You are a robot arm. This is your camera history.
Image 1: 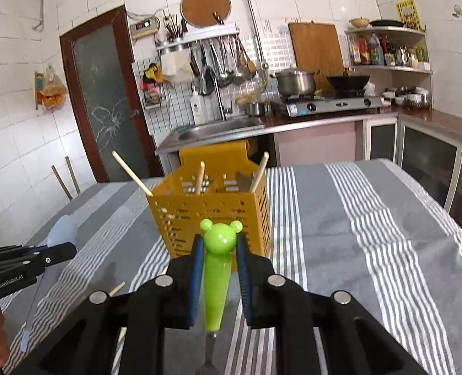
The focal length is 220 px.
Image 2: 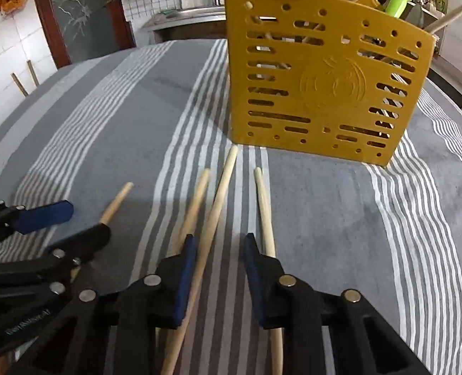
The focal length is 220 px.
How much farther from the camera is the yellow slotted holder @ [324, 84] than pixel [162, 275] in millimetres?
Around 46 millimeters
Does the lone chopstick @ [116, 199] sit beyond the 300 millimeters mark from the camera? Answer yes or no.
No
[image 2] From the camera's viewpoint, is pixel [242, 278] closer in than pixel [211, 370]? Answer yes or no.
No
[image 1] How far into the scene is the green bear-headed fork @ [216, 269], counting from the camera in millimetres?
Around 119 millimeters
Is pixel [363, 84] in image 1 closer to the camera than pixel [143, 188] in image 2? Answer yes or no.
No
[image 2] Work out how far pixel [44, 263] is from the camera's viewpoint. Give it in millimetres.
Around 74 millimeters
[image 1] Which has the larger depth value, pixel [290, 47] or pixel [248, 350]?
Pixel [290, 47]
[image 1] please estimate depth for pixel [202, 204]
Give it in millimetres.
Around 255 millimeters
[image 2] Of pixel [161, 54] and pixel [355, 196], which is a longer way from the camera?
Pixel [161, 54]
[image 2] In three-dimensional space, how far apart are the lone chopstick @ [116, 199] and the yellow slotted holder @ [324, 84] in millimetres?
Around 171 millimeters
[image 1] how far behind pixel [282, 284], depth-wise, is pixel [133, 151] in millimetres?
Around 1526 millimeters
